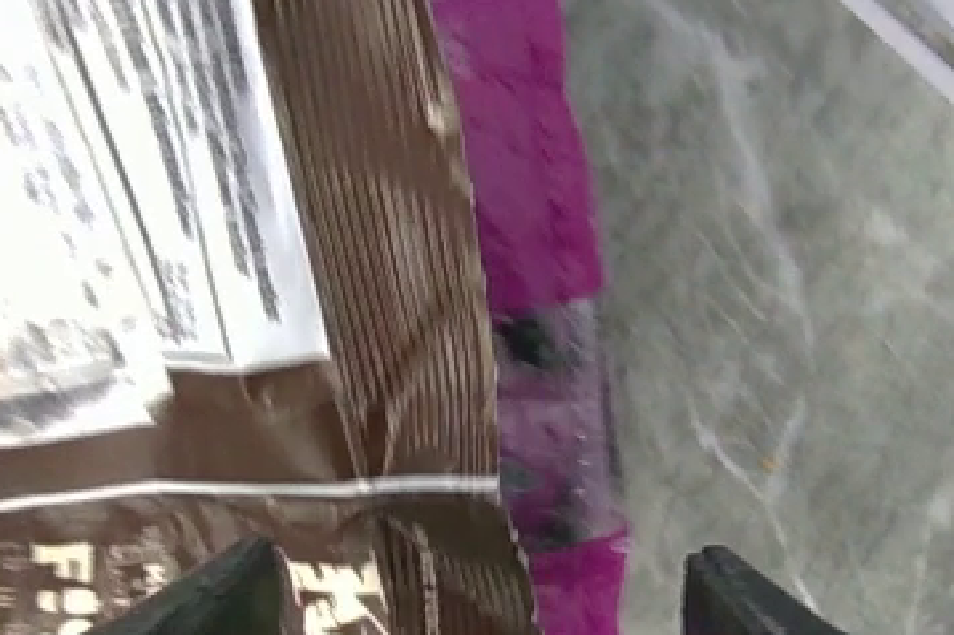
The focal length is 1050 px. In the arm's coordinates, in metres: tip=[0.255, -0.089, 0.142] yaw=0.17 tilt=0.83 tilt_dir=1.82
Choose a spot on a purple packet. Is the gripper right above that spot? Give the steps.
Purple packet: pixel (516, 102)
Spot straight below the gripper: (530, 508)
Offset right in the image: about -0.001 m
Offset up in the image: about 0.074 m
Image right, in the arm's axes = (cos(yaw), sin(yaw)) = (cos(0.17), sin(0.17)) = (0.986, 0.169)
Image up, in the arm's axes = (-sin(yaw), cos(yaw)) = (-0.169, 0.986)
Move = offset right * image right + offset up * image up = -0.001 * (0.986, 0.169) + 0.074 * (-0.169, 0.986) = (-0.013, 0.073) m
Goal = tip + move = (0.255, -0.089) + (-0.013, 0.073) = (0.242, -0.016) m
Distance to move = sqrt((-0.013)^2 + 0.073^2) = 0.074 m
Lined up (within 0.02 m)? 0.074 >= 0.02, so no
